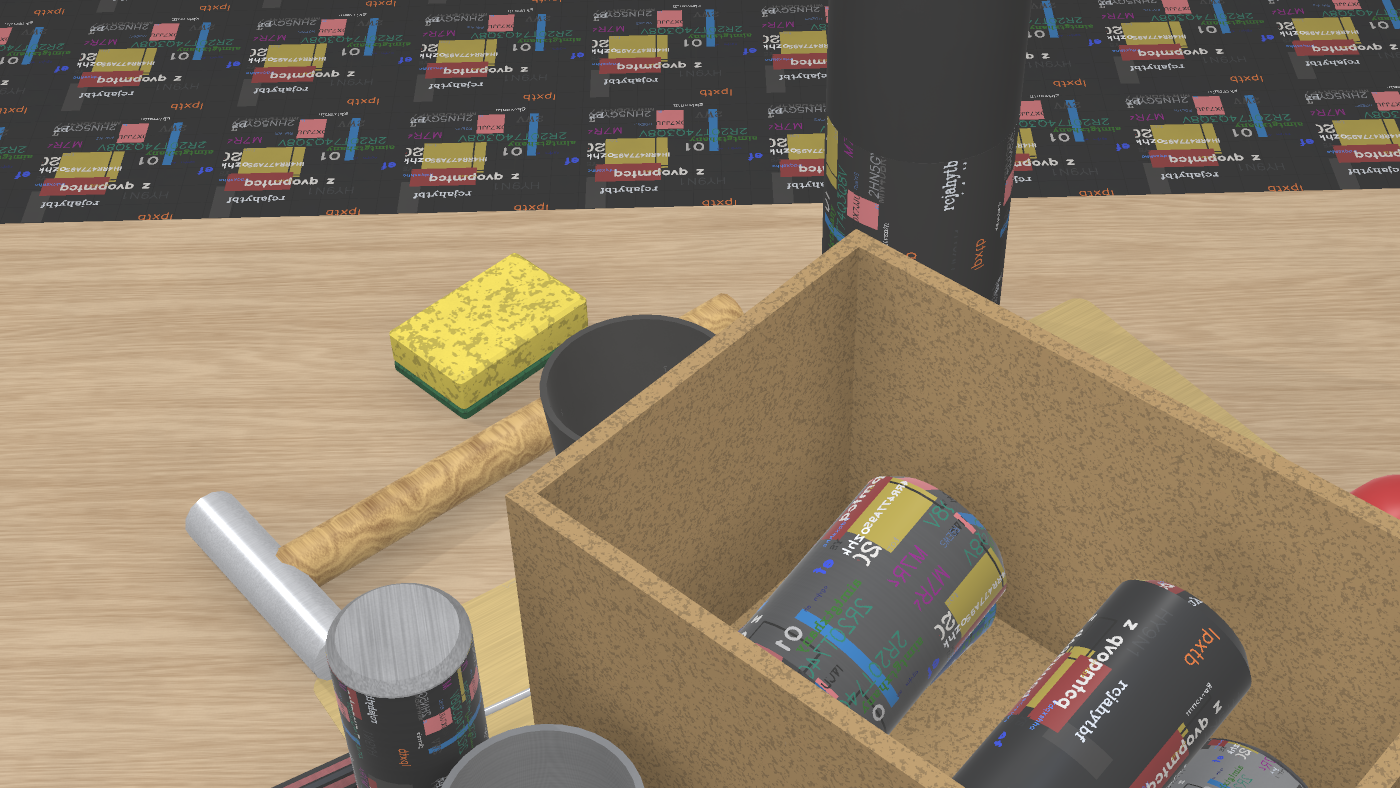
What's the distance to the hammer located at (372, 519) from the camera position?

92.8 centimetres

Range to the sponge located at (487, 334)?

101.3 centimetres

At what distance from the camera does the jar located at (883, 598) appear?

74.0 centimetres

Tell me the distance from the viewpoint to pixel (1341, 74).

265.1 centimetres

